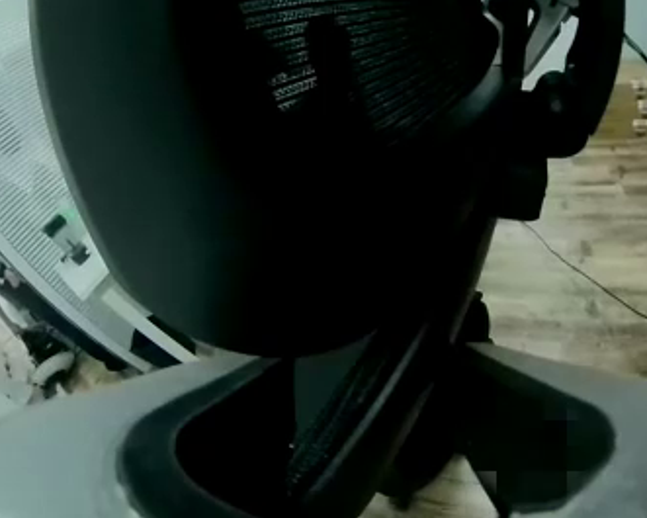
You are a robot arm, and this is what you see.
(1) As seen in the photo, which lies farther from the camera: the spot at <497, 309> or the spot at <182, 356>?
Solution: The spot at <182, 356>.
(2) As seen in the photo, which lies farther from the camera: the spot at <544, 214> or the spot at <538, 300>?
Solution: The spot at <544, 214>.
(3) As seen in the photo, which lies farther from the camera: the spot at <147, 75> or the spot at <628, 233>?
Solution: The spot at <628, 233>.
